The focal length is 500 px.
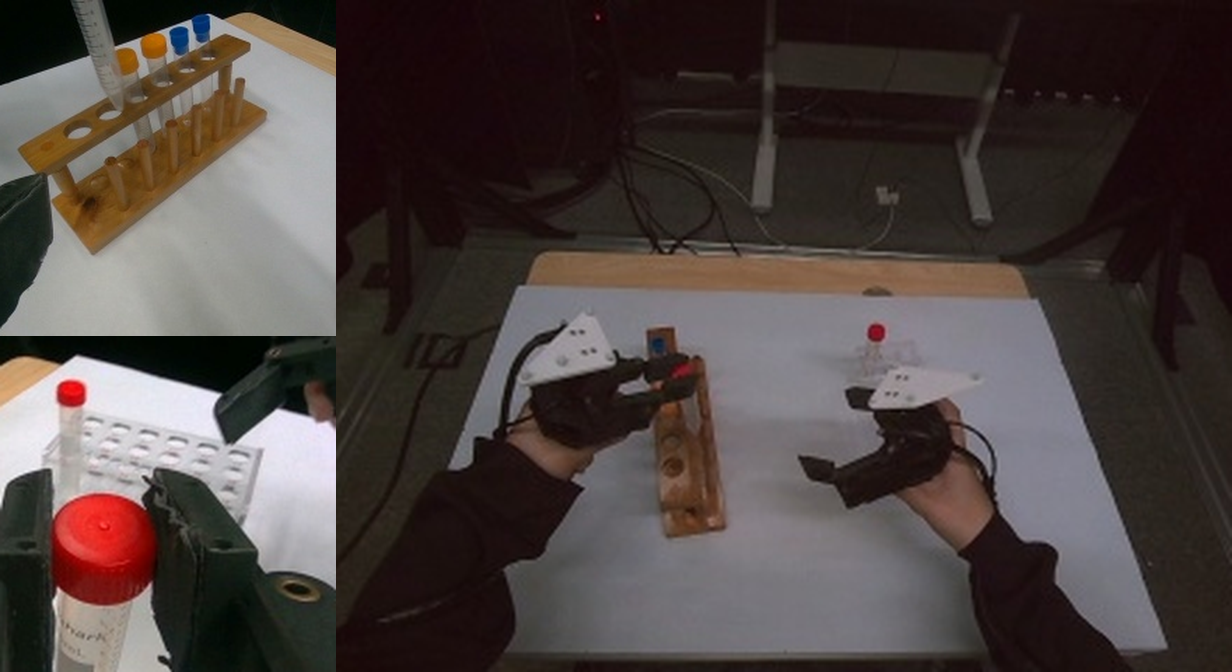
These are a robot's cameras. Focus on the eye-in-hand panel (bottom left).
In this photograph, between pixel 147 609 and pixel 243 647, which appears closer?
pixel 243 647

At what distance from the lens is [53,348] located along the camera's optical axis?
146.8 cm

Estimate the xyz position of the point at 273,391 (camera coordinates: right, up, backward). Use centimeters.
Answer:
(5.2, 5.7, -27.0)

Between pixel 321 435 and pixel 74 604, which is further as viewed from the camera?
pixel 321 435

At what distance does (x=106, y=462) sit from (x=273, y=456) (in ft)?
0.71

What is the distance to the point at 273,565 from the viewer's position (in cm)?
41.5

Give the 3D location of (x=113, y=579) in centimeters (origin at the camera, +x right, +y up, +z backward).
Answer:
(-1.0, -1.3, -8.7)

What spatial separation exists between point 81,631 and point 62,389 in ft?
0.88

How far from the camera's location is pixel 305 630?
67 millimetres

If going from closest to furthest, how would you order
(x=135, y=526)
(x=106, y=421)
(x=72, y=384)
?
(x=135, y=526) → (x=72, y=384) → (x=106, y=421)

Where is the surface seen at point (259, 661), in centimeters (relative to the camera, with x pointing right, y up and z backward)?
(1.2, -2.2, -7.5)

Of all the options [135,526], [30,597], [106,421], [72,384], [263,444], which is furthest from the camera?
[263,444]

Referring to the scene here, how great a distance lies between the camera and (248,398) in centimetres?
26.3

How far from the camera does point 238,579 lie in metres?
0.08

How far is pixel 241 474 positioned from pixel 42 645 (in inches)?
12.71

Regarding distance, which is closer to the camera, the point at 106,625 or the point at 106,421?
the point at 106,625

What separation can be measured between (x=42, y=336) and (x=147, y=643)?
1340mm

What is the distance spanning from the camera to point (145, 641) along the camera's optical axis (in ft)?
1.12

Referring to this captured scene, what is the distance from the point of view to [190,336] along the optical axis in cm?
112.6

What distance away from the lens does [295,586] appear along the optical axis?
0.253 feet

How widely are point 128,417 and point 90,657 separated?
47.9 cm

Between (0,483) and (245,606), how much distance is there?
40.7 centimetres

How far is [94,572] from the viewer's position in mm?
85
